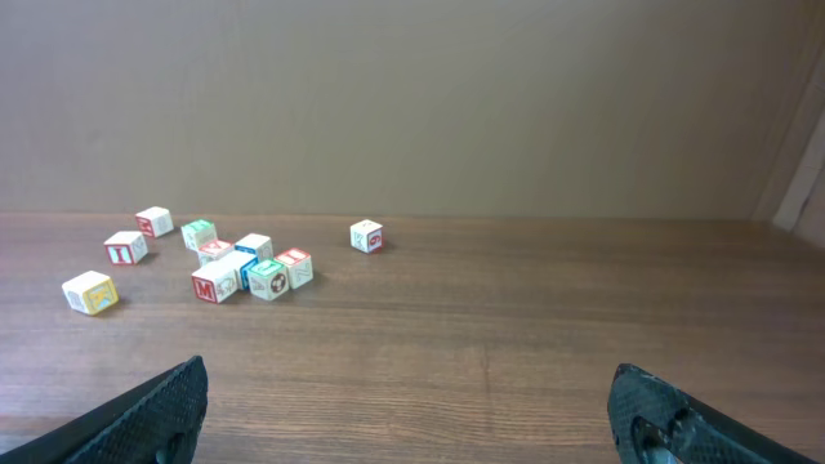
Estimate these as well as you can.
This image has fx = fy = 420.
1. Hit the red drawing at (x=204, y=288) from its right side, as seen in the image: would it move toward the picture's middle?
No.
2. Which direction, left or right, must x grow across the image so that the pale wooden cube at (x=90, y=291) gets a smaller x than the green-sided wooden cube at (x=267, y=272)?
Right.
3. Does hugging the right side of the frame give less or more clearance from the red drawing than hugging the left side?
More.
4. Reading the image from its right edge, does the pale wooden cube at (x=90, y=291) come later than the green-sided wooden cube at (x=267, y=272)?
Yes.
